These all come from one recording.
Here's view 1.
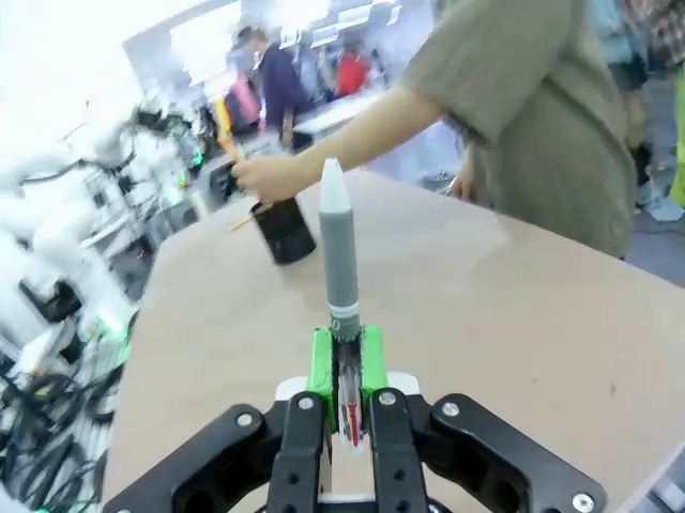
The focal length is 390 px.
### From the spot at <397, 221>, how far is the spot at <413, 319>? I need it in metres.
From the spot at <397, 221> to the spot at <413, 319> it is 0.24 meters.

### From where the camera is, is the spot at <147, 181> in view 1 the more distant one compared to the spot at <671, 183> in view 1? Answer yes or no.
yes

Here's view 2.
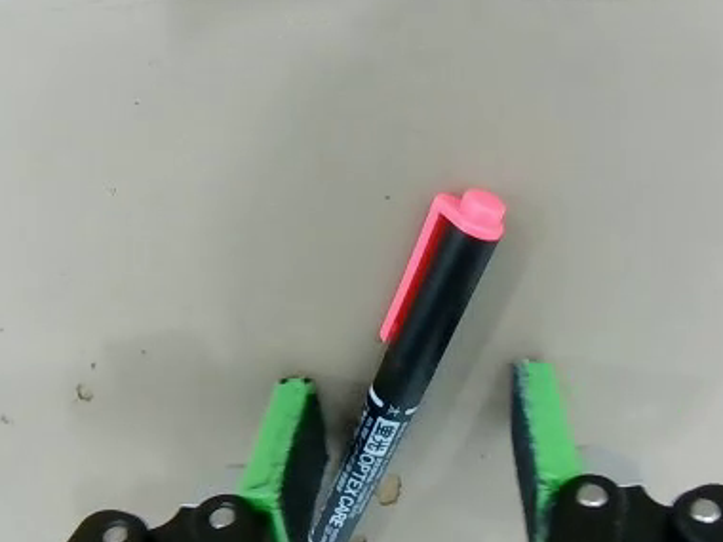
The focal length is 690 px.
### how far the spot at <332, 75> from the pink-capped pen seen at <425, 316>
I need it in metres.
The direct distance between the spot at <332, 75> and the pink-capped pen seen at <425, 316> works out to 0.05 meters.

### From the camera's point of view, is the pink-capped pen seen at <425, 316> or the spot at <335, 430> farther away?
Out of the spot at <335, 430> and the pink-capped pen seen at <425, 316>, the one further from the camera is the spot at <335, 430>.

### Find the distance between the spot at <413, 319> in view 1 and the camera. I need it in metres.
Measured from the camera, the spot at <413, 319> in view 1 is 0.39 meters away.

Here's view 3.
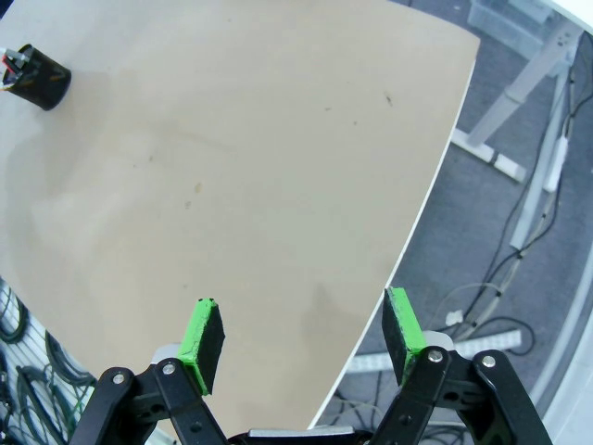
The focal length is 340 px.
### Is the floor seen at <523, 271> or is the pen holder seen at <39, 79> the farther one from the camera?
In terms of distance to the camera, between the floor seen at <523, 271> and the pen holder seen at <39, 79> the larger belongs to the floor.

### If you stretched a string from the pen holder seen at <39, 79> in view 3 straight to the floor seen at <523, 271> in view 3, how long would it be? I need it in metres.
The vector from the pen holder seen at <39, 79> in view 3 to the floor seen at <523, 271> in view 3 has a length of 1.54 meters.

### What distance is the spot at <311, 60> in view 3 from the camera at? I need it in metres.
Along the camera's viewing axis, the spot at <311, 60> in view 3 is 0.35 meters out.

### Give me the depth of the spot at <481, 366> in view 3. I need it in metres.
The spot at <481, 366> in view 3 appears at a camera distance of 0.09 meters.

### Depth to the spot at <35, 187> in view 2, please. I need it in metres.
The photo places the spot at <35, 187> in view 2 at a depth of 0.13 meters.

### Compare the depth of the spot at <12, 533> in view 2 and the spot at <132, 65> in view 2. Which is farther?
Seen from the camera, of the spot at <12, 533> in view 2 and the spot at <132, 65> in view 2 the further one is the spot at <12, 533> in view 2.

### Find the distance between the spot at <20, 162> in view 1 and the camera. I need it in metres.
The spot at <20, 162> in view 1 has a depth from the camera of 0.87 meters.

